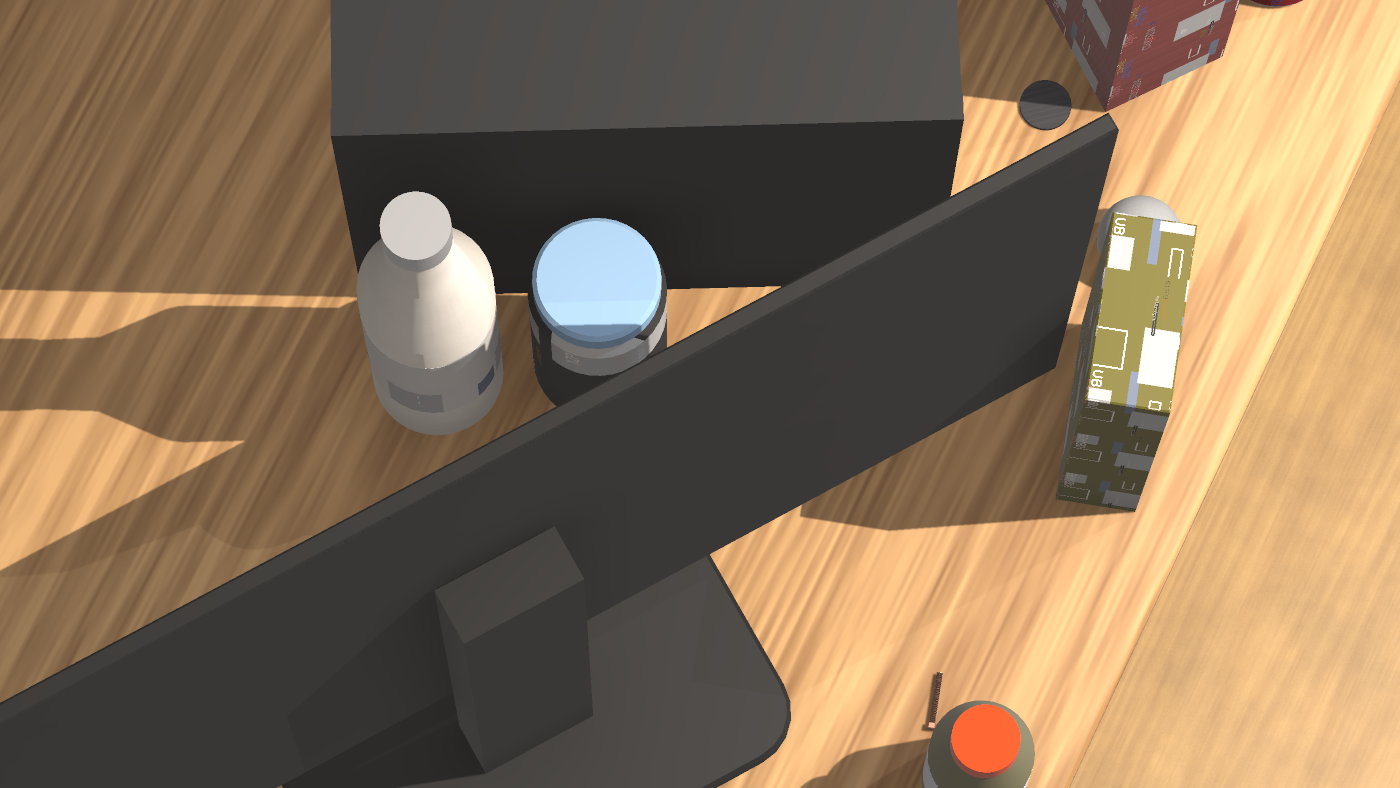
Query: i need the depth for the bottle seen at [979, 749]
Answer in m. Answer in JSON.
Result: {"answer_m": 2.30}
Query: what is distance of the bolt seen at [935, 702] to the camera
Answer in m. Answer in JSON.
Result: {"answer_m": 2.40}
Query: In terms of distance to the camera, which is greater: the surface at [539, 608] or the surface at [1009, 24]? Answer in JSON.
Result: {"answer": "surface at [1009, 24]"}
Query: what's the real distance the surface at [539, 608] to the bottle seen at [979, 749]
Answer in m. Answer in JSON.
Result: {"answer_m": 0.25}
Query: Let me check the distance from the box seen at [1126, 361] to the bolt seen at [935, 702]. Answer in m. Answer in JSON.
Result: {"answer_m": 0.22}
